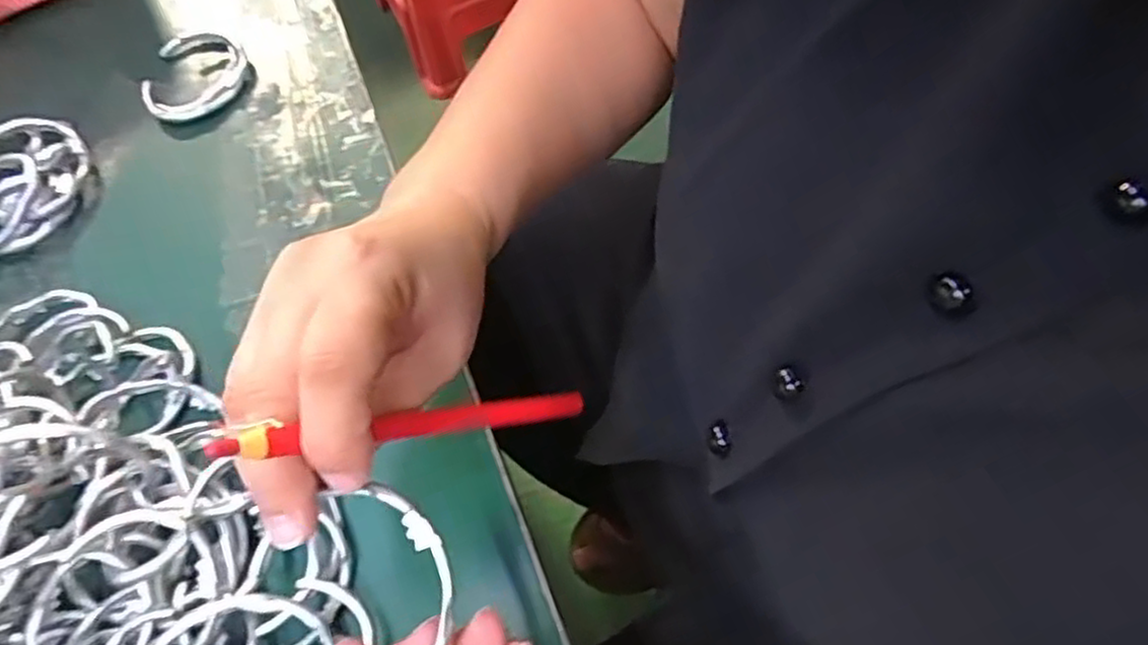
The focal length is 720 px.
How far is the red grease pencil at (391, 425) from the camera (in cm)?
25.3
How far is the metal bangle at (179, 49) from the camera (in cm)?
44.7
